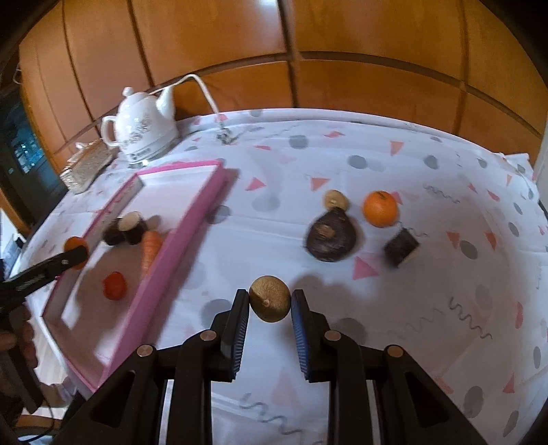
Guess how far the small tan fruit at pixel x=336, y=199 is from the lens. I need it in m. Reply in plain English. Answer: Somewhere near 0.213 metres.
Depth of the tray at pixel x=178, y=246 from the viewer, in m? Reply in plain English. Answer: I'd say 0.199 metres.
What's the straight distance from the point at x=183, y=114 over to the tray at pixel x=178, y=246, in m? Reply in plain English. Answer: The distance is about 0.461 metres.
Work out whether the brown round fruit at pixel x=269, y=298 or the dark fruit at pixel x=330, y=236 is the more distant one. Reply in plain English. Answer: The dark fruit, it's more distant.
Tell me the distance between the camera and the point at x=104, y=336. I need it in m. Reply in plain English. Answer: The camera is 0.151 metres from the point at x=104, y=336.
